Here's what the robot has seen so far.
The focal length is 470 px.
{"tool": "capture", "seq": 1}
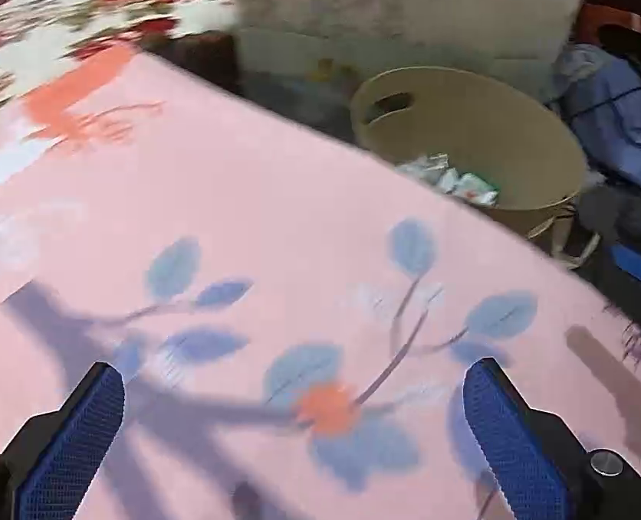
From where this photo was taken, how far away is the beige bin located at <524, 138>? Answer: 17 in.
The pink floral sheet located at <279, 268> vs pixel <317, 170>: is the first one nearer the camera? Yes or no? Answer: Yes.
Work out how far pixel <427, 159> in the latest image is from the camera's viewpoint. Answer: 20 in.
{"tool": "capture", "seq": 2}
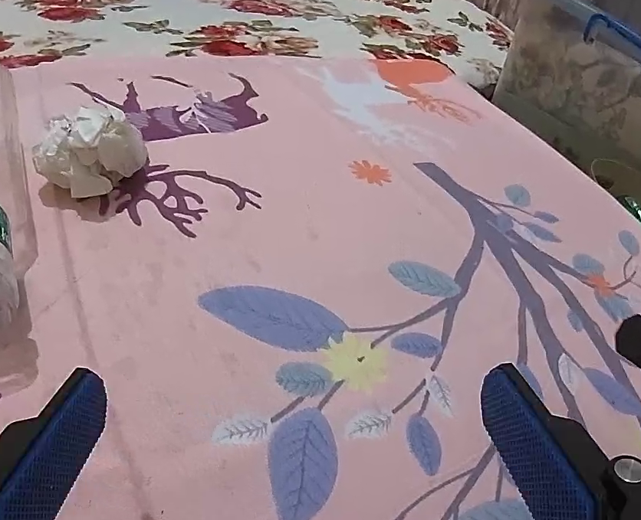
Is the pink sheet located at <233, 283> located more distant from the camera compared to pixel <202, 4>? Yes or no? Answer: No.
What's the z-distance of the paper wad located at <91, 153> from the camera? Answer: 9 in.
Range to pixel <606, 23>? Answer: 20 in.
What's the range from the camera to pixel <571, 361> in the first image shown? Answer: 9 in.
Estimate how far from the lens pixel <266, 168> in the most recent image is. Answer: 13 in.
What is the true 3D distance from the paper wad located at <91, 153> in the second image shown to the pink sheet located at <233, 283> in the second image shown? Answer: 4 in.
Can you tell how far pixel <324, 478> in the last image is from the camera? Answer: 7 in.
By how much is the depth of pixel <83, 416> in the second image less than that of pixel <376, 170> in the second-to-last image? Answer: 8 in.
